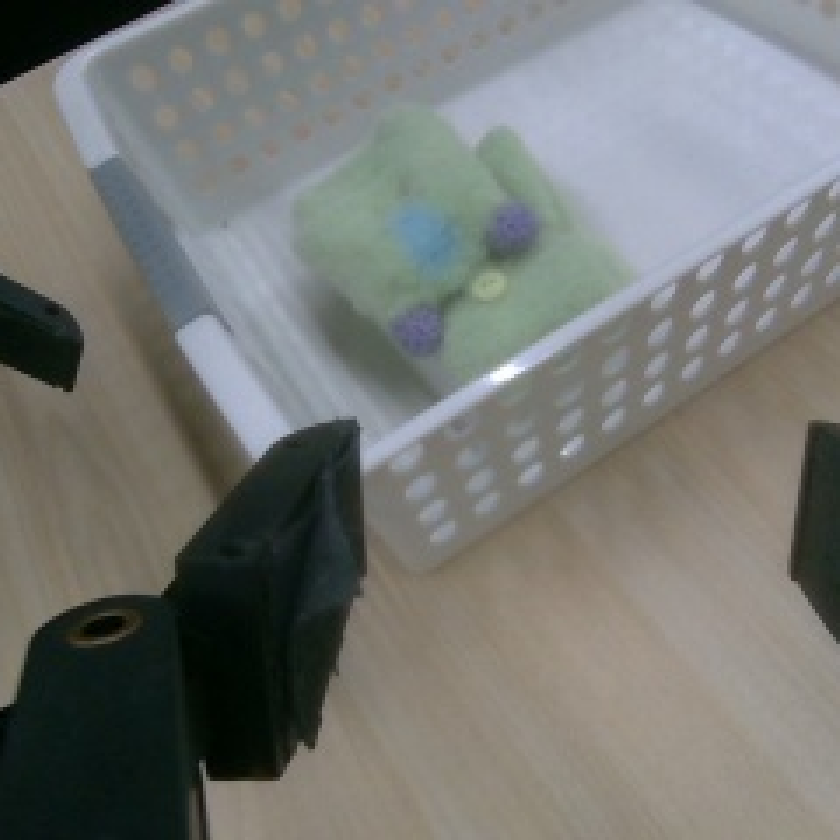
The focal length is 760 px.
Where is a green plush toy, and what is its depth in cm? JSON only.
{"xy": [435, 232], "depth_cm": 23.6}
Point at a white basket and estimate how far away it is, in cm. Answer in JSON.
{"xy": [764, 134], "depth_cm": 31.3}
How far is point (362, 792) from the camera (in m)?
0.20
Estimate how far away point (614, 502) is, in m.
0.24
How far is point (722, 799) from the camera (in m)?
0.19
